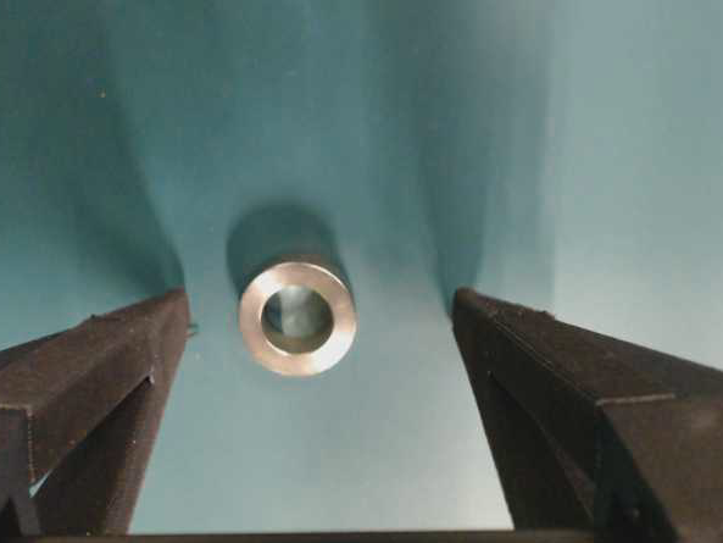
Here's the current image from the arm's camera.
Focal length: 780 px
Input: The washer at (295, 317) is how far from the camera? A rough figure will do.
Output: around 7 inches
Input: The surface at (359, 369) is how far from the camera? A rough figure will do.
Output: around 8 inches
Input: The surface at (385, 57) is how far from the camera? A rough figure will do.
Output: around 7 inches
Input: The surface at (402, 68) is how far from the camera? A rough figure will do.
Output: around 7 inches
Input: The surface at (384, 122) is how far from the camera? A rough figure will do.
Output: around 7 inches
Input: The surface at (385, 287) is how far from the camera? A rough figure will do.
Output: around 7 inches
